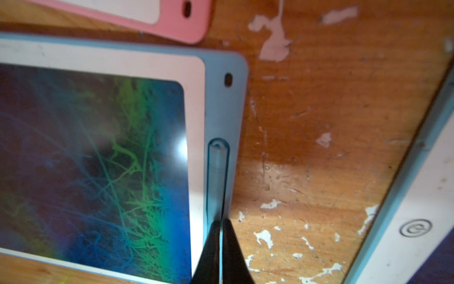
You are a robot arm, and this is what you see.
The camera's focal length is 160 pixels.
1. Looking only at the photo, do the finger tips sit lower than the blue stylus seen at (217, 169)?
Yes.
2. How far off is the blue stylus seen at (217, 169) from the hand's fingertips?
Straight-line range from the fingertips to the blue stylus seen at (217, 169): 1.6 in.
